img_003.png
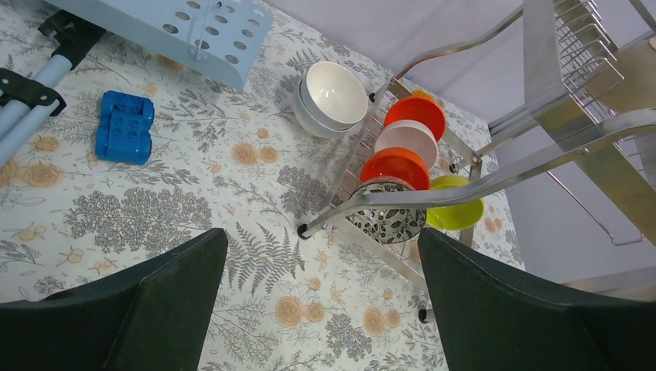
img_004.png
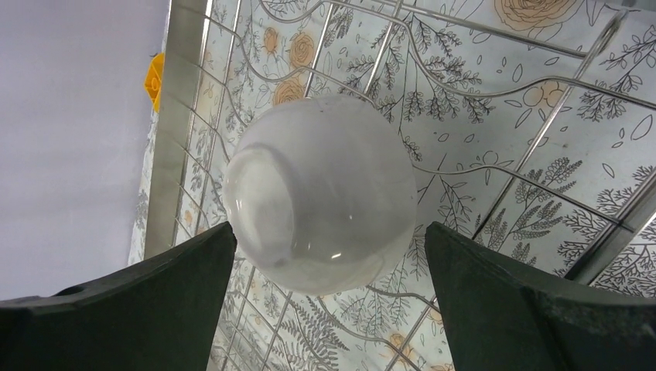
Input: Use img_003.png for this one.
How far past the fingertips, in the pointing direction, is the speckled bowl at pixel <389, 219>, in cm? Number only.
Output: 22.6
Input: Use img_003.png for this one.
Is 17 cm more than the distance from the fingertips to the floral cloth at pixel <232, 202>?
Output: No.
